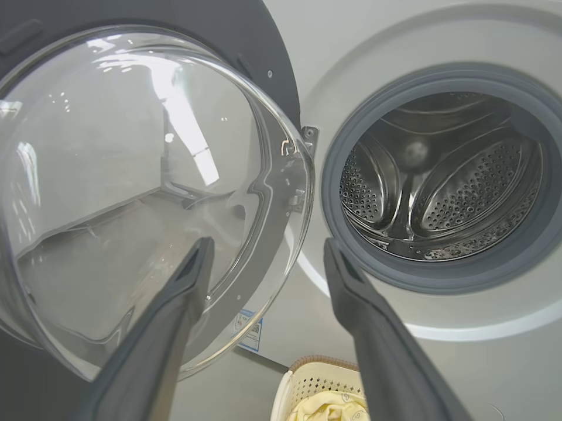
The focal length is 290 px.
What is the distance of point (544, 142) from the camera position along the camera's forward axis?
1.121ft

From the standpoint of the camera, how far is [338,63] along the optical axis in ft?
1.20

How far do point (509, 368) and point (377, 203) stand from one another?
0.42 m

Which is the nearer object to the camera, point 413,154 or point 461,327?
point 461,327

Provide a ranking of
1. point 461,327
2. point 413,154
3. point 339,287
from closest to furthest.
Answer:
point 339,287 → point 461,327 → point 413,154

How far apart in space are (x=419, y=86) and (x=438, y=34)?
0.06 metres

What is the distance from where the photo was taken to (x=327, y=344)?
539 millimetres

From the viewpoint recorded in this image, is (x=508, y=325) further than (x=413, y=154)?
No

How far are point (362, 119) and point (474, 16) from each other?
15.7cm

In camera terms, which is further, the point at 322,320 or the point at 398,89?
the point at 322,320

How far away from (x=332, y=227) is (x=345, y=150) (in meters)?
0.12

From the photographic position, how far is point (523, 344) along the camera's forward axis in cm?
41.8

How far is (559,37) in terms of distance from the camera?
11.56 inches

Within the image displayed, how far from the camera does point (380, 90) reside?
374 millimetres

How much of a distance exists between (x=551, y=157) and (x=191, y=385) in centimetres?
68.1

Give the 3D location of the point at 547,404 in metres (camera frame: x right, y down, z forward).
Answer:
(0.406, 0.297, 0.441)

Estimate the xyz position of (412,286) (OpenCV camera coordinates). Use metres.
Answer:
(0.204, 0.119, 0.461)

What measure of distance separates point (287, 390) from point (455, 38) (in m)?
0.53

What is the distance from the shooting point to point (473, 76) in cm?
33.5

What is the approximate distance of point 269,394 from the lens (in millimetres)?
575

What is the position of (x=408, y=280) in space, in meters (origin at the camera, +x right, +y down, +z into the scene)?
(0.197, 0.110, 0.461)

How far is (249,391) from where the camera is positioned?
1.879 feet

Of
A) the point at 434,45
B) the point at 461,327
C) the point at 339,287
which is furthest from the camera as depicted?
the point at 461,327
